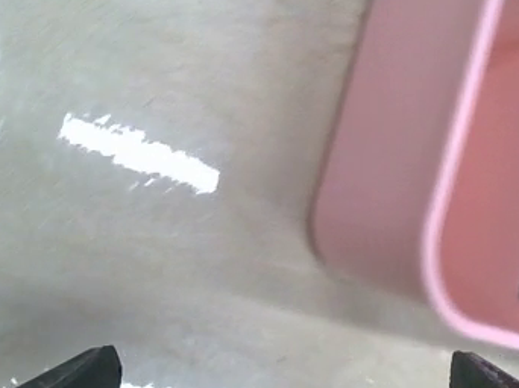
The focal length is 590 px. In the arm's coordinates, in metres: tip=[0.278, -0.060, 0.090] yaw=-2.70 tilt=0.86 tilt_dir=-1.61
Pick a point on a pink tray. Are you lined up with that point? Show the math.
Pink tray: at (472, 65)
Spot straight below the gripper: (184, 309)
Offset right in the picture ~ 0.056 m
Offset up in the picture ~ 0.078 m
Picture right, in the arm's axes = (cos(yaw), sin(yaw)) = (cos(-2.70), sin(-2.70)) = (-0.904, -0.427)
Picture up, in the arm's axes = (-sin(yaw), cos(yaw)) = (0.427, -0.904)
Move = offset right * picture right + offset up * picture up = 0.056 * (-0.904, -0.427) + 0.078 * (0.427, -0.904) = (-0.017, -0.094) m
New position = tip + move = (0.278, -0.060) + (-0.017, -0.094) = (0.261, -0.154) m
Distance to move = sqrt((-0.017)**2 + (-0.094)**2) = 0.096 m
Lined up (within 0.02 m)? 0.096 >= 0.02, so no
